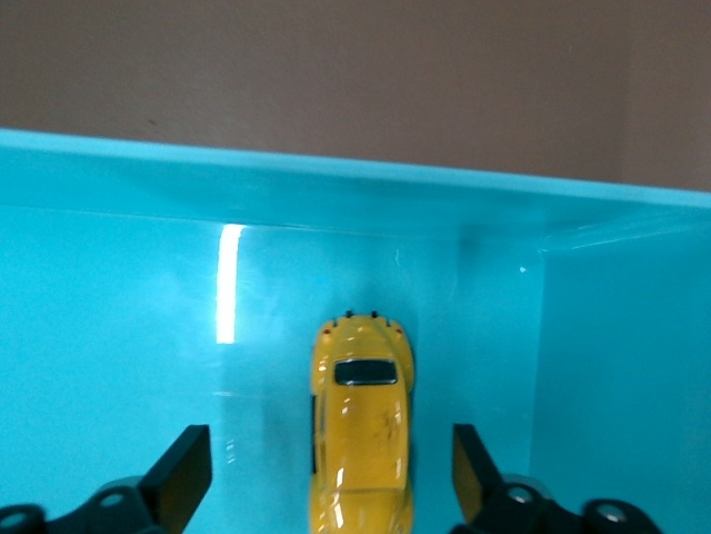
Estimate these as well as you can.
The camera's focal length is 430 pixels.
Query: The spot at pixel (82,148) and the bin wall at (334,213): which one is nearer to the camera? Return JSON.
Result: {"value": "spot at pixel (82,148)"}
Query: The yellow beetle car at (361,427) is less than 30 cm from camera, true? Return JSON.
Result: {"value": true}
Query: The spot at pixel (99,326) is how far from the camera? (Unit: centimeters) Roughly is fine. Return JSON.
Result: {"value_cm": 20}
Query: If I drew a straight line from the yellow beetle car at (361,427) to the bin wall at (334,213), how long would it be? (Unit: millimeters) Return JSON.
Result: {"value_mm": 86}
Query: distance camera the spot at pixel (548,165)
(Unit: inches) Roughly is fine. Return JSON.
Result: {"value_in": 8}
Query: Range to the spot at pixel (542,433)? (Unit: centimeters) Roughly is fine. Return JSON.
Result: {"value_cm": 21}
